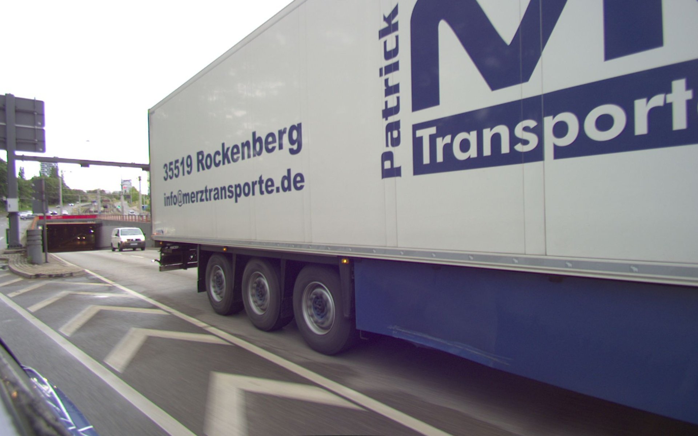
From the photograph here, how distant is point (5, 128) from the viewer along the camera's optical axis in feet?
65.4

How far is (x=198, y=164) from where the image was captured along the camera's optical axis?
617cm

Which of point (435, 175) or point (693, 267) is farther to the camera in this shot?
point (435, 175)

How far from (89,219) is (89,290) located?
79.5 meters

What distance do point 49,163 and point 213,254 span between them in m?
21.4

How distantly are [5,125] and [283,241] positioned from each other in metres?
24.1

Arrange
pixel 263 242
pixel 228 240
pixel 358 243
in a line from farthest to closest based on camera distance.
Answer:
pixel 228 240
pixel 263 242
pixel 358 243

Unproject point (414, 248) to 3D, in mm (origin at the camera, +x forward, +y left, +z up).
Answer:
(2922, -576, -247)

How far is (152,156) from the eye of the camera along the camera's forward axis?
26.2ft

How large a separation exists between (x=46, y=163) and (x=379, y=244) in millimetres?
25291

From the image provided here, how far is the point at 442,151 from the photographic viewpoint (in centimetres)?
287

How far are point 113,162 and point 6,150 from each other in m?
5.02

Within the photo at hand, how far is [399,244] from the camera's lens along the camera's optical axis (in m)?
3.05

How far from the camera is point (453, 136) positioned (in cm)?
276

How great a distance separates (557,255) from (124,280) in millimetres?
10985

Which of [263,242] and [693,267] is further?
[263,242]

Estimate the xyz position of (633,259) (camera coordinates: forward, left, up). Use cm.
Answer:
(199, -159, -23)

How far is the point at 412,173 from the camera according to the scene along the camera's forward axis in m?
3.07

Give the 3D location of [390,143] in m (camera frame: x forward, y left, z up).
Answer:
(3.19, -0.41, 0.62)

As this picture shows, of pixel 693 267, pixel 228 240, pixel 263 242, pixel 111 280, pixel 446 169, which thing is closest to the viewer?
pixel 693 267

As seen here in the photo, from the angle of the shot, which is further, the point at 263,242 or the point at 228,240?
the point at 228,240

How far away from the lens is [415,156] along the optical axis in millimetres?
3032

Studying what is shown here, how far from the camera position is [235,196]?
17.3 feet
